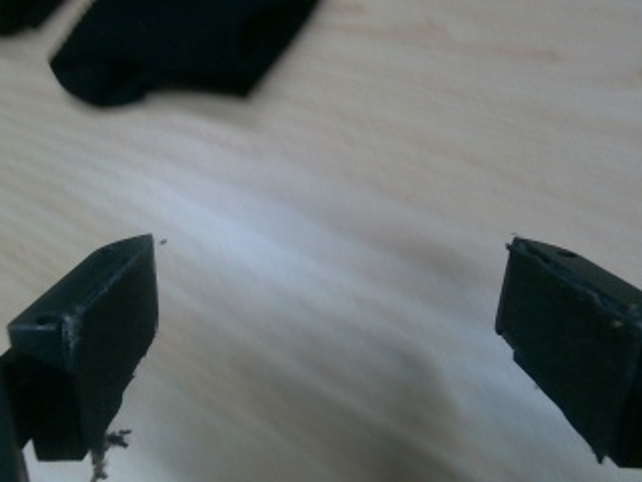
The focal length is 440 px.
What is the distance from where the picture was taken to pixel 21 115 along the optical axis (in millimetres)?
174

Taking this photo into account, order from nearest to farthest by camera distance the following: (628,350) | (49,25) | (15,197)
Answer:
(628,350)
(15,197)
(49,25)

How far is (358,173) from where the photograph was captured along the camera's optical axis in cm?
15.8

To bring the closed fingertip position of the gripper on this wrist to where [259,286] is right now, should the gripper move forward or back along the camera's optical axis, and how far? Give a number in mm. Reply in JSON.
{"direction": "forward", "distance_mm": 24}

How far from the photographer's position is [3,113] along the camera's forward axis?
0.174m

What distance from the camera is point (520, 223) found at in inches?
5.81

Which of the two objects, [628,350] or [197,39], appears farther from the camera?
[197,39]

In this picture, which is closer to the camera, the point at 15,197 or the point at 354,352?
the point at 354,352

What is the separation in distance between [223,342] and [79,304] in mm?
68

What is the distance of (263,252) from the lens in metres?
0.143

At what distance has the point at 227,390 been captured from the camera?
121 millimetres

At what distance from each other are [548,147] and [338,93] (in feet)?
0.263

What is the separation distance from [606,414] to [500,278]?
71 mm

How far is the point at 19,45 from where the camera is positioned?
0.641 ft

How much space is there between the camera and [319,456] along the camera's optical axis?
0.374 ft

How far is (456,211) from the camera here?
0.150m

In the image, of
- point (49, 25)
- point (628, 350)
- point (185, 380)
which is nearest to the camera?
point (628, 350)

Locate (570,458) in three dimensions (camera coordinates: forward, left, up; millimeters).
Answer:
(115, -63, -55)

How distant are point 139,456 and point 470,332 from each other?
0.098 m

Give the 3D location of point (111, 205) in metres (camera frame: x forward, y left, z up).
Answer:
(0.151, 0.076, 0.013)

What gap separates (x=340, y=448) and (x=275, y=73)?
5.70 inches

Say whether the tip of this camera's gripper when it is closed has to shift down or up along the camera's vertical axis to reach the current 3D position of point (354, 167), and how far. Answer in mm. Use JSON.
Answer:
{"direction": "up", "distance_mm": 33}

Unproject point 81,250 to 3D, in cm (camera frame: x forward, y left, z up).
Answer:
(14.3, 8.2, -0.3)

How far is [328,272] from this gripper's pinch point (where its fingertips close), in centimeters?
2.7

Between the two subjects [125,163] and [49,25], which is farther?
[49,25]

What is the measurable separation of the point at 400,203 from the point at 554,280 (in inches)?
2.97

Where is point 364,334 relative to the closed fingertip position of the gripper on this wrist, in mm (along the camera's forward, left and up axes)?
(17, -13, -21)
